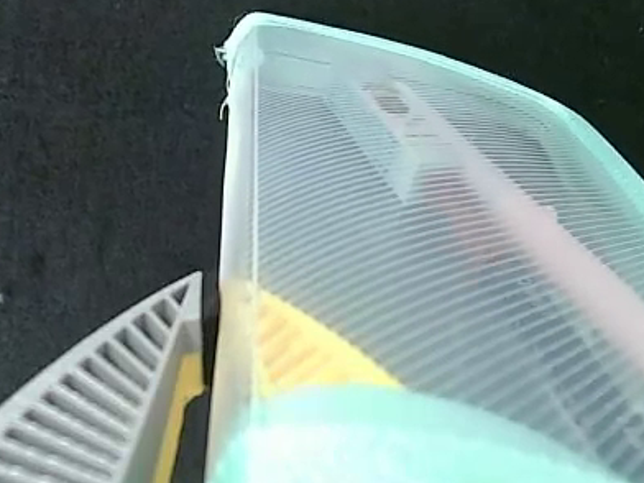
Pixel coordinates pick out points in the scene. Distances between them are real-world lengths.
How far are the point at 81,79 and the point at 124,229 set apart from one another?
0.042 m

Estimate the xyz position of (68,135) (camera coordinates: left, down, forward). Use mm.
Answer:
(68, -28, 195)

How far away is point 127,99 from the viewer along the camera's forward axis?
0.639ft

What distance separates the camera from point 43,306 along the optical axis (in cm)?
20.6

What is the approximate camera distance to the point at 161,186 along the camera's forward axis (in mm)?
200

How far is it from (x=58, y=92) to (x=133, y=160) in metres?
0.027

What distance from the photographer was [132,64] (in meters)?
0.193

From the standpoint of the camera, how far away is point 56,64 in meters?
0.190

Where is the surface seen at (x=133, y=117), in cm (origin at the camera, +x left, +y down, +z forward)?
(5.1, -3.3, 19.6)

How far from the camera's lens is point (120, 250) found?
204mm

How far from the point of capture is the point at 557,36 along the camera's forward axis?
0.657 feet

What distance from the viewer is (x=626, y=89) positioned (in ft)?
0.674

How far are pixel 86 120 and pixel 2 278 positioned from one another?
50 millimetres

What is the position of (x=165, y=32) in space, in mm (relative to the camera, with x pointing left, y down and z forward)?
(41, -55, 191)

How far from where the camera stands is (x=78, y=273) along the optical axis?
0.204 meters
